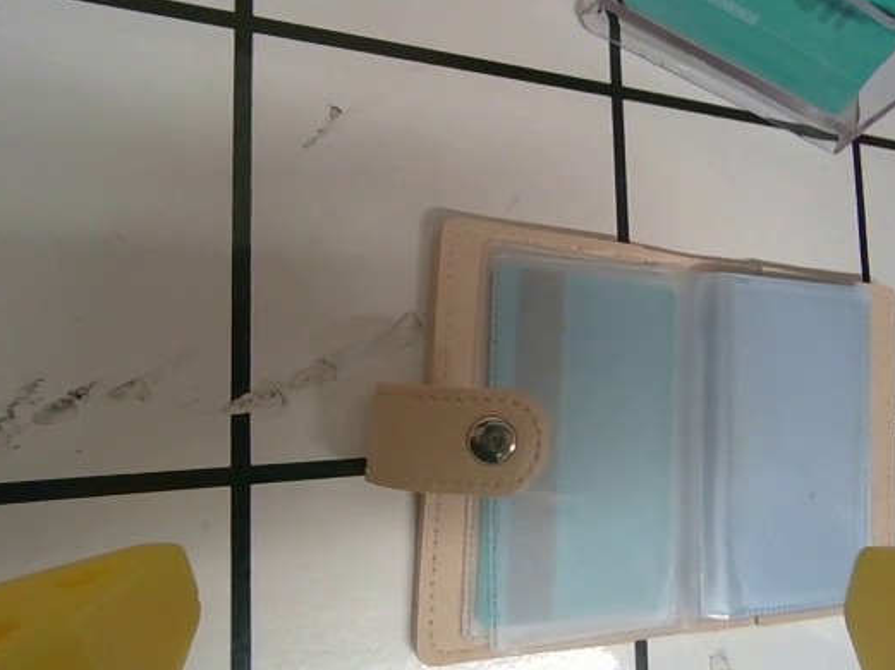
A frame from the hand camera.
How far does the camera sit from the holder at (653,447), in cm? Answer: 17.8 centimeters.
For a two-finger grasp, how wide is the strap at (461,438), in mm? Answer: 22 millimeters.
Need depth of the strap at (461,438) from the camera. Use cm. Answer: 13.7 centimeters.
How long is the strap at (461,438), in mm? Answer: 38 millimeters.
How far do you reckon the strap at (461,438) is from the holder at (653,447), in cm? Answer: 6.4 centimeters.
